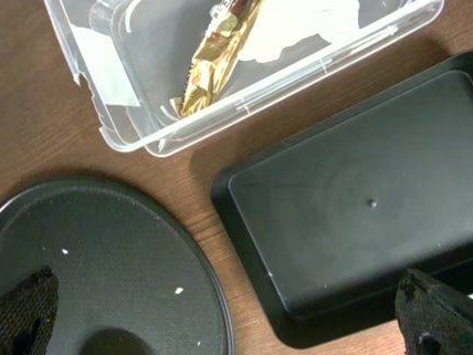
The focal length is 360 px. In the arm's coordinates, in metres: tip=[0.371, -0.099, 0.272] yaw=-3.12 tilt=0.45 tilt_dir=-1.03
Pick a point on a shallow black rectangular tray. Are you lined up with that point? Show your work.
Shallow black rectangular tray: at (420, 185)
Going straight down, the gripper lands at: (290, 179)
Error right in the image ≈ 0.120 m
Error up in the image ≈ -0.003 m
Image right, in the arm's axes = (cos(yaw), sin(yaw)) = (cos(-3.12), sin(-3.12)) = (-1.000, -0.022)
Image up, in the arm's axes = (-sin(yaw), cos(yaw)) = (0.022, -1.000)
Move = error right × image right + error up × image up = 0.120 × (-1.000, -0.022) + (-0.003) × (0.022, -1.000) = (-0.120, 0.000) m
Goal = tip + move = (0.371, -0.099) + (-0.120, 0.000) = (0.251, -0.099) m
Length of the move = √((-0.120)² + 0.000²) = 0.120 m
Lined up (within 0.02 m)? 0.120 ≥ 0.02, so no
